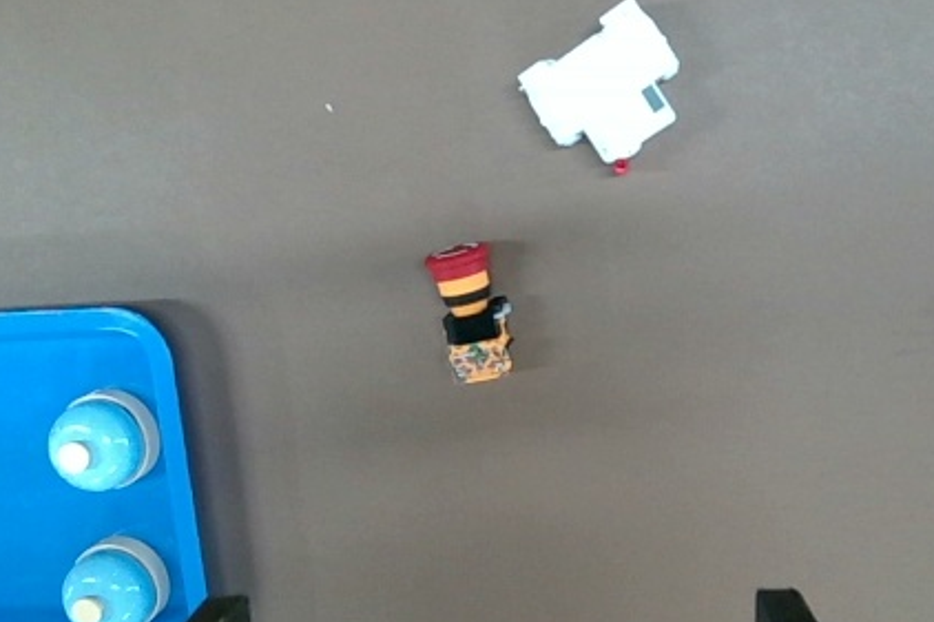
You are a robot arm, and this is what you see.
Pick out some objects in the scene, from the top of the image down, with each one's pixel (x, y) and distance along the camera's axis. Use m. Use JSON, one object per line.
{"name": "red-capped toy figure", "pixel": [474, 324], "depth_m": 0.490}
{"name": "light blue bottle", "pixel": [105, 441], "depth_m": 0.525}

